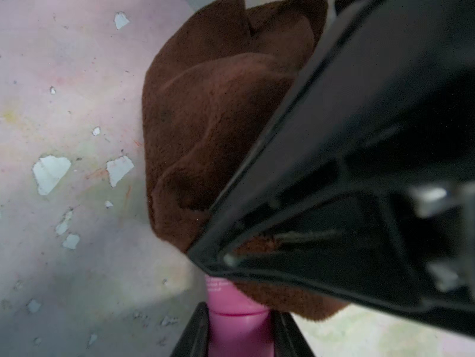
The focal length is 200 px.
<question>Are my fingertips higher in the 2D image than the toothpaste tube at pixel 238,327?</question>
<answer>yes</answer>
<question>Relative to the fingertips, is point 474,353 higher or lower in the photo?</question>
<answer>lower</answer>
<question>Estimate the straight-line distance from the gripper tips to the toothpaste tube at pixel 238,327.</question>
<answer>about 0.6 inches</answer>
